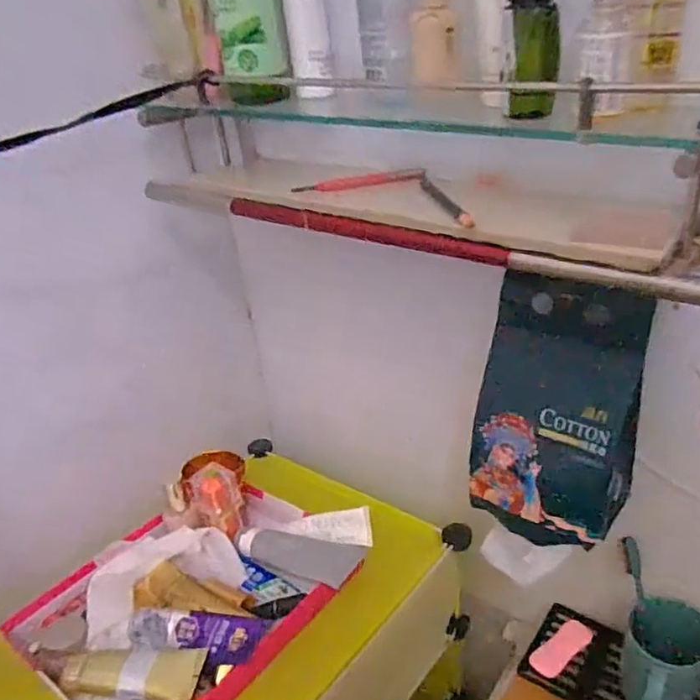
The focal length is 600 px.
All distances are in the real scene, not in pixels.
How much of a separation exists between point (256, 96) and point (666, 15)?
0.356 meters

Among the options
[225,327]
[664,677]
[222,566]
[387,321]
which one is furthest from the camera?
[225,327]

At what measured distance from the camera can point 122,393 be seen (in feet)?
2.602

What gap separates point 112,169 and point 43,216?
87mm

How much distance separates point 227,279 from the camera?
84.7 cm

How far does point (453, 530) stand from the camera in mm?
694

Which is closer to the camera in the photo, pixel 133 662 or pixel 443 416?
pixel 133 662

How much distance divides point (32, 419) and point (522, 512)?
1.794ft

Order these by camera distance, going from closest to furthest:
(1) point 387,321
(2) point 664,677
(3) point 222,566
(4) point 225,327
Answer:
(2) point 664,677 → (3) point 222,566 → (1) point 387,321 → (4) point 225,327

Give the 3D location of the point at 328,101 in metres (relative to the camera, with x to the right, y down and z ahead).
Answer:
(-0.016, -0.239, 0.613)

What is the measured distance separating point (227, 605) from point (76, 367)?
0.327 metres

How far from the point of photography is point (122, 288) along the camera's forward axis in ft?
2.490

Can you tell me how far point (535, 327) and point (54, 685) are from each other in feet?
1.759

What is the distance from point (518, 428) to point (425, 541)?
240 millimetres

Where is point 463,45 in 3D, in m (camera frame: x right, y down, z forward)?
(0.092, -0.235, 0.482)

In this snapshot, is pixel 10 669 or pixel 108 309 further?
pixel 108 309

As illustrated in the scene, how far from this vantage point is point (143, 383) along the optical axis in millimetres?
812

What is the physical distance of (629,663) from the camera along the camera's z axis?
567mm

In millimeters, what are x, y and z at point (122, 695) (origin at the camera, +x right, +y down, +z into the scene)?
(-202, 314, 540)

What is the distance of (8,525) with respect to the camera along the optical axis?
2.294 feet

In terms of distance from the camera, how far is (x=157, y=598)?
64.0 centimetres

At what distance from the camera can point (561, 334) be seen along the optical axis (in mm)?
493

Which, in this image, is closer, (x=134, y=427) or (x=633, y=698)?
(x=633, y=698)
